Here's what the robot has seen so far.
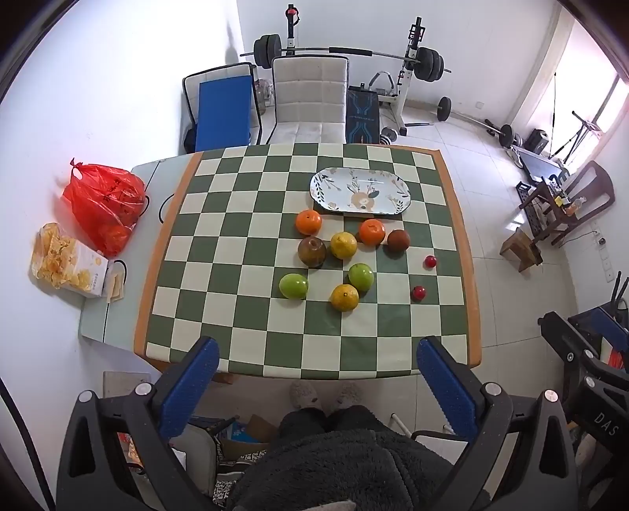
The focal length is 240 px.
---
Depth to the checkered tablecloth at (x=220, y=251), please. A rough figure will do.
It's roughly 57 centimeters from the lens.
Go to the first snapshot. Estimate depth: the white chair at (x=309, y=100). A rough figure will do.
Maybe 110 centimeters.
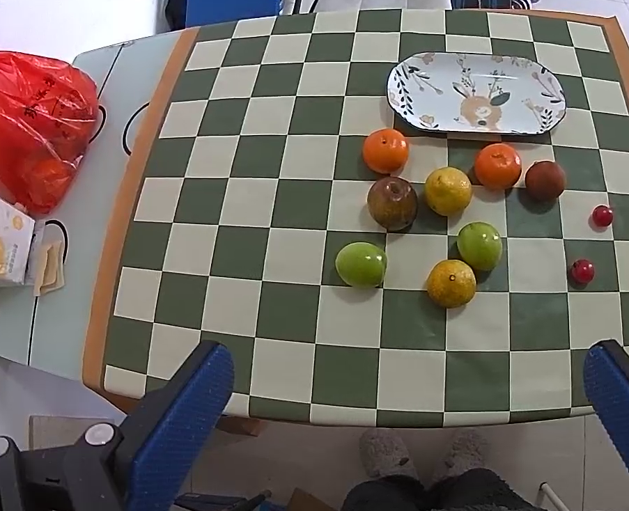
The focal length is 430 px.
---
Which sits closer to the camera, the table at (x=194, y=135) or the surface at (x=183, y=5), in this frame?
Closer: the table at (x=194, y=135)
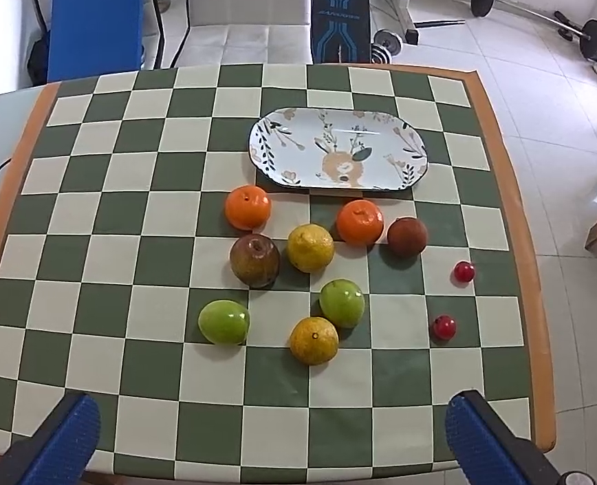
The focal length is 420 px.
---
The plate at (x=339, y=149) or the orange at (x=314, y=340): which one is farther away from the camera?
It's the plate.
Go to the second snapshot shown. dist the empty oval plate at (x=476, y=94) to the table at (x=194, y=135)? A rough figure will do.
Estimated: 46 centimeters.
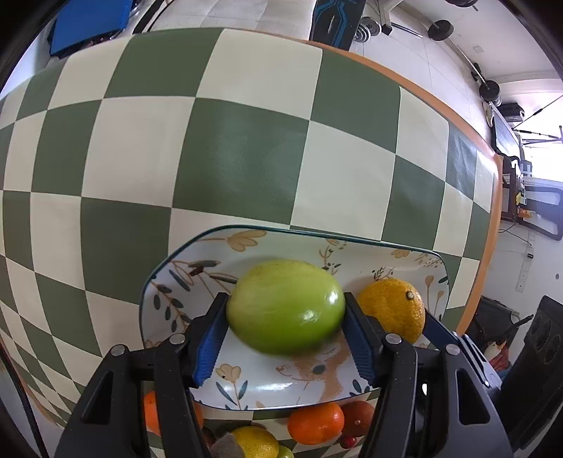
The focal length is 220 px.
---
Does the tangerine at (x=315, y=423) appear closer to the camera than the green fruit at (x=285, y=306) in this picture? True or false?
false
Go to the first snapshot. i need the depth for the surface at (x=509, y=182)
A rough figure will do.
The surface at (x=509, y=182) sits about 169 centimeters away.
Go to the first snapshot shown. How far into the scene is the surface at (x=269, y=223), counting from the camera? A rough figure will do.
The surface at (x=269, y=223) sits about 60 centimeters away.
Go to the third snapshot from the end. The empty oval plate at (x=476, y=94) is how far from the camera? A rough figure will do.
Looks like 58 centimeters.
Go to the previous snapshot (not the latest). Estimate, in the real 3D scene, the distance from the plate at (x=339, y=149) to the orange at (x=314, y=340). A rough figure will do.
roughly 32 centimeters
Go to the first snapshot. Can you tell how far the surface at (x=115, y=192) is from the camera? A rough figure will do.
Around 52 centimeters.
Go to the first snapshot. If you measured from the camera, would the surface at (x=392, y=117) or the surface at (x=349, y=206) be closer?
That would be the surface at (x=349, y=206).
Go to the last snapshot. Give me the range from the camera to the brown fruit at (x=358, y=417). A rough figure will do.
18 centimeters, roughly.
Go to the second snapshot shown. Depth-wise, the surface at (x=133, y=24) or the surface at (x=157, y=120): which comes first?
Closer: the surface at (x=157, y=120)
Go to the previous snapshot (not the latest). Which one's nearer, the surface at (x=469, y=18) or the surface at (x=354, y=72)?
Closer: the surface at (x=354, y=72)
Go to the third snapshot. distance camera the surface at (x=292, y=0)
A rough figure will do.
I'd say 119 centimeters.
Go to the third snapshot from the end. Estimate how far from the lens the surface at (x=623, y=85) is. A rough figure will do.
It's about 55 centimeters away.
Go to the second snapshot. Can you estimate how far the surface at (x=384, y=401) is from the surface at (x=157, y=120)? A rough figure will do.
approx 59 centimeters
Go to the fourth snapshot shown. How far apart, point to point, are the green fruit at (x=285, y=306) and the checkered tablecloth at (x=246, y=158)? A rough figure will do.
Roughly 9 centimeters in a straight line.
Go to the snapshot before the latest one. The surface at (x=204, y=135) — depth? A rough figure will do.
66 centimeters.
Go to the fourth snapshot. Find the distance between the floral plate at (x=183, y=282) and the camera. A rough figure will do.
Depth: 12 centimeters.
